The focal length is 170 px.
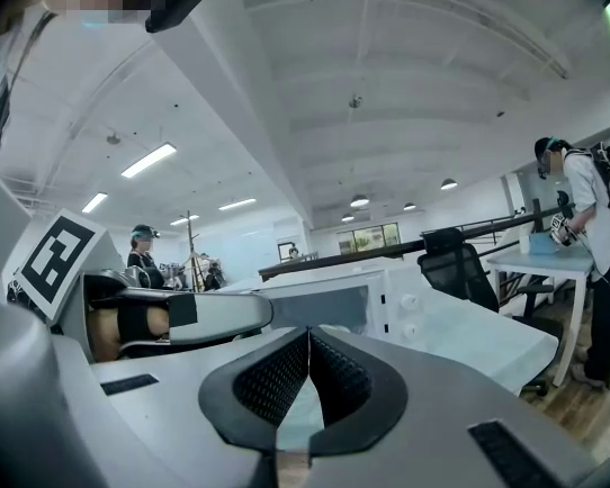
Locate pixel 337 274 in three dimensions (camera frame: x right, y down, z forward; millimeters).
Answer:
(83, 80, 431)

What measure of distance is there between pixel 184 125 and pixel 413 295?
11.777 feet

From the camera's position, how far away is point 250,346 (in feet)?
0.25

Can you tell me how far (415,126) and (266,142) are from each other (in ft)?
11.28

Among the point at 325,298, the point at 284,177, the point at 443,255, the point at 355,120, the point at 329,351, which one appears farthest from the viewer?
the point at 355,120

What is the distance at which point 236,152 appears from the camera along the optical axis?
3210 millimetres

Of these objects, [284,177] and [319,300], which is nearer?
[319,300]

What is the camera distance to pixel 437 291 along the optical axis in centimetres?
72.8

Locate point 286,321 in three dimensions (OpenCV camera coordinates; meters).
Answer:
(-0.075, 0.305, 0.642)

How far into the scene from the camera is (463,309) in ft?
1.53

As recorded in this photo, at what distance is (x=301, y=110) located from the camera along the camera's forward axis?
2470 mm

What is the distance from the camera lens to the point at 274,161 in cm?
185.7

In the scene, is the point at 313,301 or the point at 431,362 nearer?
the point at 431,362

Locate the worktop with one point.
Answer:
(474, 342)

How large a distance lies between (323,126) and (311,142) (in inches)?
18.41

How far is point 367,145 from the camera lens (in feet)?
11.40

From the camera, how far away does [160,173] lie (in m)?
2.99

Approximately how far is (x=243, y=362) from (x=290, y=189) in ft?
9.54
